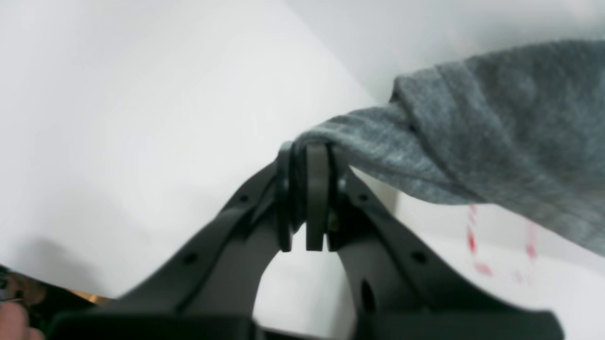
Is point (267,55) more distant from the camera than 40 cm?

Yes

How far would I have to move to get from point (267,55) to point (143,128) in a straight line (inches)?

Roughly 11.4 in

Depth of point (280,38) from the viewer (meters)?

Roughly 0.570 m

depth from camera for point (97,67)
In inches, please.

Roughly 15.5 in

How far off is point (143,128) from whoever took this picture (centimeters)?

Roughly 42.9 cm

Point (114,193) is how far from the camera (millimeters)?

Roughly 406 mm

